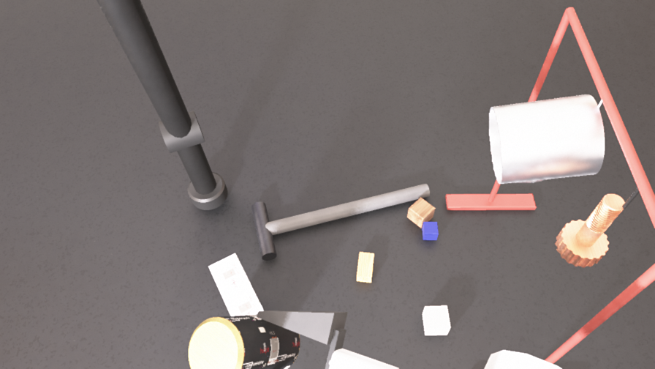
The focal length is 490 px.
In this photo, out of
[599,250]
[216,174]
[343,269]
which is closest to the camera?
[599,250]

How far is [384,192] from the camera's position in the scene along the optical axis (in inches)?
37.00

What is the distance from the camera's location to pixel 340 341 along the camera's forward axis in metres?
0.483

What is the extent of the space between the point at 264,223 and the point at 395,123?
36.5 centimetres

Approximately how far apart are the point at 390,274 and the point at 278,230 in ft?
0.704

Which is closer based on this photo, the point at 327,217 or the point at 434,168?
the point at 327,217

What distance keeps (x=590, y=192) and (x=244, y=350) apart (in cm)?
74.6

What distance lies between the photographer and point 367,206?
2.946 ft

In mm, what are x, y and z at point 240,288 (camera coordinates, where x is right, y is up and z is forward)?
(-117, -139, 658)

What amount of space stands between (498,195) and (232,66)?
0.677 meters

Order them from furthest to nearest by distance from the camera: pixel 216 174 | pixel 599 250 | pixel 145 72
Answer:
pixel 216 174 → pixel 145 72 → pixel 599 250

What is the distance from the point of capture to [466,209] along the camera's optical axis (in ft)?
2.967

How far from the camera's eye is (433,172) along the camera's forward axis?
3.157 ft

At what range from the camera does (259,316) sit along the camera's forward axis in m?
0.521

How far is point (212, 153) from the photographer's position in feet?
3.333

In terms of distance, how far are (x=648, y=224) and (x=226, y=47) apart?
3.213ft

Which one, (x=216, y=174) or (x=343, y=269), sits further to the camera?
(x=216, y=174)

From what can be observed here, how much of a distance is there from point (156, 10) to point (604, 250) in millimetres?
1218

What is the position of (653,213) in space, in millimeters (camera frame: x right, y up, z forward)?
(274, -24, 410)

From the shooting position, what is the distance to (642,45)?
45.01 inches

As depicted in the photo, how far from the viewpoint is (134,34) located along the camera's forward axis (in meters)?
0.551

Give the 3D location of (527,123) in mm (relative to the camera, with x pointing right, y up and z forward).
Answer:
(212, 65, 518)
